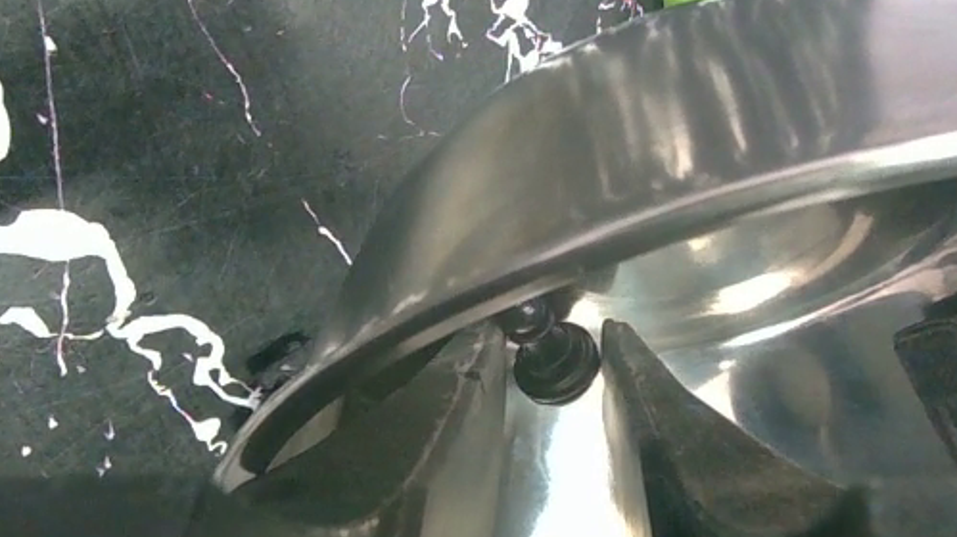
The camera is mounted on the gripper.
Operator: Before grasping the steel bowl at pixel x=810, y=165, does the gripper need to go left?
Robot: no
